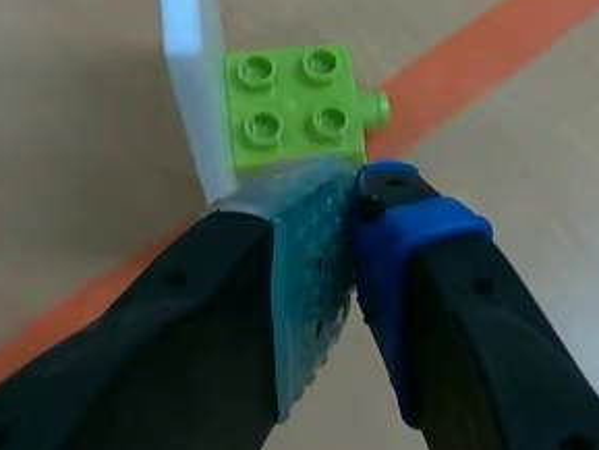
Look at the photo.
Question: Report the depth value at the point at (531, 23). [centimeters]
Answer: It's roughly 23.1 cm from the lens.

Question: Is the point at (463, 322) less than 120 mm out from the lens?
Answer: Yes

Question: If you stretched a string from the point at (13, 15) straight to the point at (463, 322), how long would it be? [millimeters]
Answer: Approximately 199 mm.

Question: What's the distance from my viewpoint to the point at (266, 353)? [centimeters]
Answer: It's about 10.7 cm away.

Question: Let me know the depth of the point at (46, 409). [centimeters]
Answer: 7.5 cm from the camera.

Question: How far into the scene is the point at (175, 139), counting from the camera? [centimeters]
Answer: About 22.6 cm from the camera.

